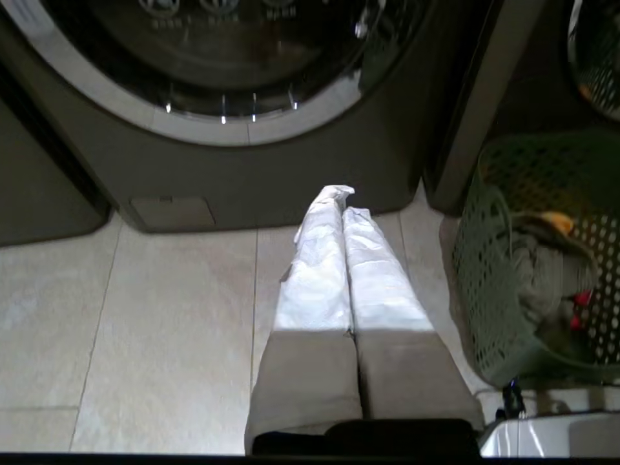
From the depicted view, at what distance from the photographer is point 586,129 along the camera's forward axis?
68.5 centimetres

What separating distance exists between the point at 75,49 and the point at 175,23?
5.29 inches

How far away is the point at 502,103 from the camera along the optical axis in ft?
2.264

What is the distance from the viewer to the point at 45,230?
91.7 cm

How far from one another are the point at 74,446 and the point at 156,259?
1.285ft

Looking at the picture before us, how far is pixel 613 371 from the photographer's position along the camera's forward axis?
0.560 m

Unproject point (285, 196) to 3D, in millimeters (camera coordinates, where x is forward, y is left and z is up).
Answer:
(866, 51, 73)

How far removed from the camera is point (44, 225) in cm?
90.4

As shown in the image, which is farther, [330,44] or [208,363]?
[208,363]

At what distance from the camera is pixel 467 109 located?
71.6 centimetres

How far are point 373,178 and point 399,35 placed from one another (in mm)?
313

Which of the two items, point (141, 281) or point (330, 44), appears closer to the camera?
point (330, 44)

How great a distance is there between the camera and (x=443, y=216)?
0.968m

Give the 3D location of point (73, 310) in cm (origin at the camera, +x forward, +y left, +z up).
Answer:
(87.9, 50.4, -16.8)

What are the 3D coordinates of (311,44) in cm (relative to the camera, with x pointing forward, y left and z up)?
(58.9, -0.1, 26.3)

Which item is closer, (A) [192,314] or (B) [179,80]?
(B) [179,80]

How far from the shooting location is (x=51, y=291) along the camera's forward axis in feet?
2.959

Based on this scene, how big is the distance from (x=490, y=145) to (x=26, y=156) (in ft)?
2.627

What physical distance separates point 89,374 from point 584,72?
999 mm

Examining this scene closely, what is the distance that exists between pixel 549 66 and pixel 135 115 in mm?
624

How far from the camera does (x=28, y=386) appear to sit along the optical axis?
79.9 cm
